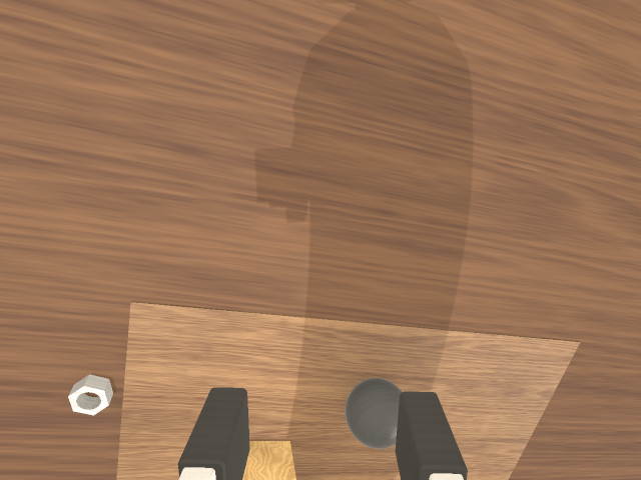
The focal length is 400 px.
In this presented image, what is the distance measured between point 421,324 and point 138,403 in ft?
0.620

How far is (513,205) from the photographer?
250 millimetres

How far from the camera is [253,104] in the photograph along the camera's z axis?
197 mm

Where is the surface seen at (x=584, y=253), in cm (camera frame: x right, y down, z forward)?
(18.5, 0.9, 27.7)

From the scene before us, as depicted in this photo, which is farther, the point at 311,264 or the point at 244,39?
the point at 311,264

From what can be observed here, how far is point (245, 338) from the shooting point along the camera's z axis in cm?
24.5

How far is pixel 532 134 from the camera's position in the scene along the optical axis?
23.4cm

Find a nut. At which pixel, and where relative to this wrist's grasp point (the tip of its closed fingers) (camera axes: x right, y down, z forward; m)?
(87, 401), offset (-0.139, 0.049, 0.133)

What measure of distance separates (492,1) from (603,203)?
0.504 ft

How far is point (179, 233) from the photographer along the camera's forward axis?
0.700 feet

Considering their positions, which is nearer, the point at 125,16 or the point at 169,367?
the point at 125,16

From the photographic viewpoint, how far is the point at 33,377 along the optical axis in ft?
0.745

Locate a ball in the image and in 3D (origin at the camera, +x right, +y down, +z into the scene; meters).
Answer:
(374, 412), at (0.033, 0.106, 0.242)

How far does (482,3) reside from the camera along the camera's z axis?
20.1 centimetres

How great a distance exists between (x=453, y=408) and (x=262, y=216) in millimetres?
215

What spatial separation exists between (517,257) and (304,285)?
0.145 metres

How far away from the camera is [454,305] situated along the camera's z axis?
0.887 feet

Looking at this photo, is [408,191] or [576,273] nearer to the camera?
[408,191]

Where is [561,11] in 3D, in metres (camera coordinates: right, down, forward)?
(0.128, -0.122, 0.211)
